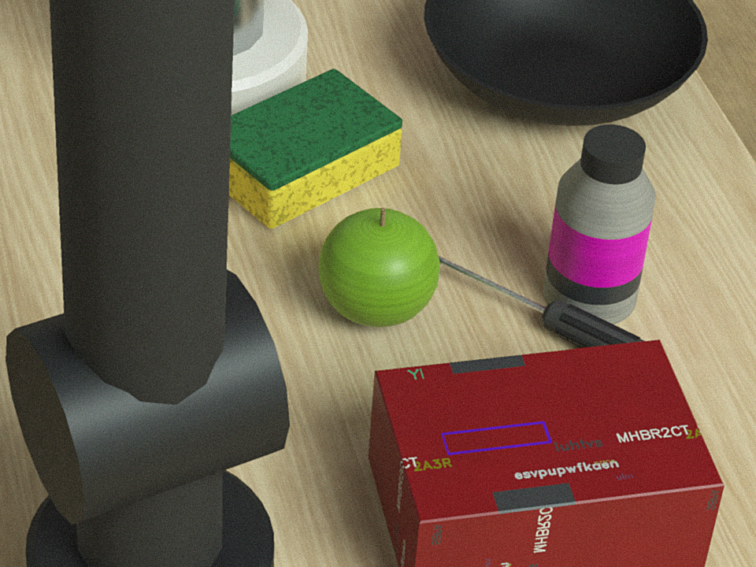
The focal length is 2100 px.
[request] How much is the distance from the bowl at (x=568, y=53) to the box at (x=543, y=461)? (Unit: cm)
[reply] about 38.0 cm
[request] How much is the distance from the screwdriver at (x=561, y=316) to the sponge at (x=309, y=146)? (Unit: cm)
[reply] about 16.5 cm
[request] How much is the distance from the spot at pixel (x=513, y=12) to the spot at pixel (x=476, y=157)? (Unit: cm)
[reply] about 12.5 cm
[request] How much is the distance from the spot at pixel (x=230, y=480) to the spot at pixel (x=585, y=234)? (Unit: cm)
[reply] about 22.1 cm
